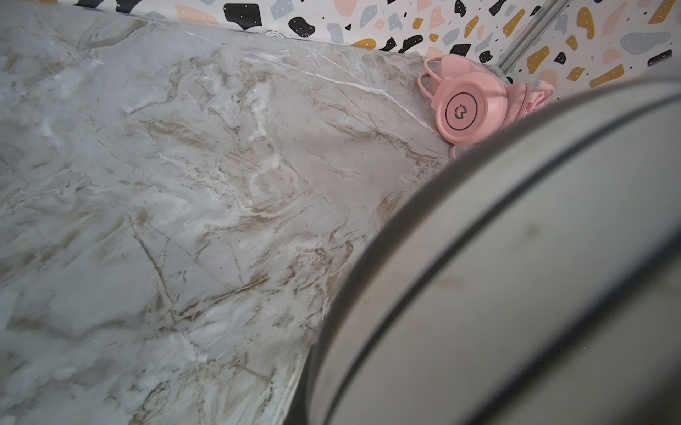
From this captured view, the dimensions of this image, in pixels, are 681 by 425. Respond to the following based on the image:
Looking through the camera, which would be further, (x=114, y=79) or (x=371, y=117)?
(x=371, y=117)

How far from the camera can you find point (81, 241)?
205 mm

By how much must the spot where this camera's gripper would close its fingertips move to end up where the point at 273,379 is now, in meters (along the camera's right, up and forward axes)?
(-0.053, -0.075, 0.111)

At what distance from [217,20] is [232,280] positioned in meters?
0.407

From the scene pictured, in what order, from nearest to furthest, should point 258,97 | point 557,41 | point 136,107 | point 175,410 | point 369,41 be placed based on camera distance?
point 175,410
point 136,107
point 258,97
point 369,41
point 557,41

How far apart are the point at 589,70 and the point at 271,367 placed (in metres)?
0.810

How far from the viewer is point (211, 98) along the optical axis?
1.010 feet

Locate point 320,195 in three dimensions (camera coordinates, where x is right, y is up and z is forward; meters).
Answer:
(-0.019, 0.032, 0.296)

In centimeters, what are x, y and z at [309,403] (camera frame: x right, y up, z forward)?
(-0.8, -4.7, 6.7)

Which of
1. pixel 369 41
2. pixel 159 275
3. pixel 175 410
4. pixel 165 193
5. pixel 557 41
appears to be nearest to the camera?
pixel 175 410

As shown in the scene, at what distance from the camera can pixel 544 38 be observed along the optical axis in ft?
1.910

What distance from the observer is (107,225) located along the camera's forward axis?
0.216 metres

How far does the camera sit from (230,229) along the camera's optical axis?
246mm

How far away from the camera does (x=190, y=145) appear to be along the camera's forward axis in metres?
0.272

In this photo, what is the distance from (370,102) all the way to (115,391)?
0.438 metres

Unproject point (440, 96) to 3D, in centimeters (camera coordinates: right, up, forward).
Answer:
(17.4, 19.8, 39.7)

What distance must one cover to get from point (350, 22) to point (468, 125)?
294mm

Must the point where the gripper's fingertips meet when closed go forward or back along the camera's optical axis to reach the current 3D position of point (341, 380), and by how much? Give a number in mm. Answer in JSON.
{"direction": "back", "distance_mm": 25}

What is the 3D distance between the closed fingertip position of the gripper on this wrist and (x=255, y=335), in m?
0.147

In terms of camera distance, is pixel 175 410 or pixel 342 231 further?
pixel 342 231

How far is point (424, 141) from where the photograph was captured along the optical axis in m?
0.403

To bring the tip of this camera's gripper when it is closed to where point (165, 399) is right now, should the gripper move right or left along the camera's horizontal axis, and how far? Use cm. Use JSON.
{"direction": "left", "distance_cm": 12.8}

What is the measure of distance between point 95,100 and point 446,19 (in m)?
0.624

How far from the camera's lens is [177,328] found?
7.89 inches

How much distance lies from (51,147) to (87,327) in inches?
6.70

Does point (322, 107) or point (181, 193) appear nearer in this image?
point (181, 193)

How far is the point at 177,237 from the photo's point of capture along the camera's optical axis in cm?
22.8
